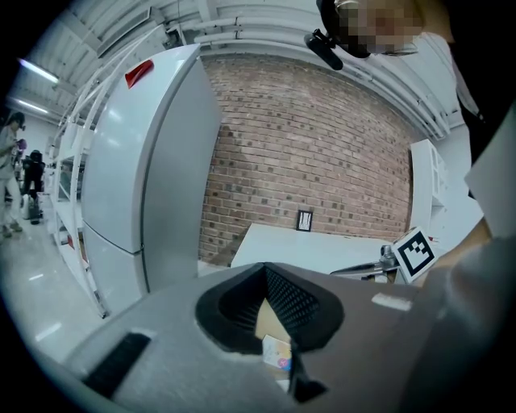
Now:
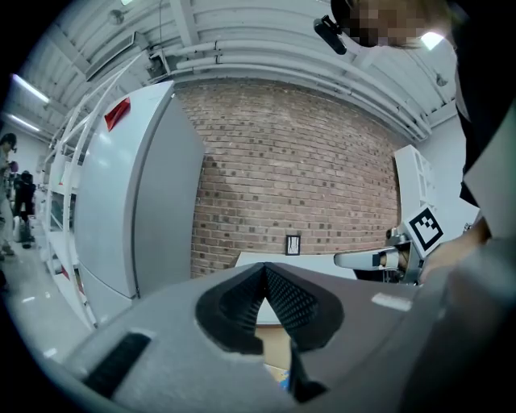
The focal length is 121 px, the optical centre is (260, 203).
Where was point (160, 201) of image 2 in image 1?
[177, 157]
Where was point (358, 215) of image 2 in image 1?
[370, 200]
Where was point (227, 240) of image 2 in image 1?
[239, 210]
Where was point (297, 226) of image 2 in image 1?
[310, 202]
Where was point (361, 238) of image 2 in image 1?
[372, 224]
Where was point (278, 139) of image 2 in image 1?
[297, 114]
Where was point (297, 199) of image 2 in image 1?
[313, 175]
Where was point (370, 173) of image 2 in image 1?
[386, 160]
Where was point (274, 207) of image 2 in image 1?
[288, 181]
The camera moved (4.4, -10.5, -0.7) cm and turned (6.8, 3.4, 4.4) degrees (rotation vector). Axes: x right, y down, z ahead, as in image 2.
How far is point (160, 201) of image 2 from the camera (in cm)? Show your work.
In image 1: (177, 157)
Lens distortion: too large to triangulate
Depth by eye ≈ 44.5 cm
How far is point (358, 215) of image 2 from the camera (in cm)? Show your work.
In image 1: (370, 200)
Lens distortion: too large to triangulate
Depth by eye ≈ 94.9 cm
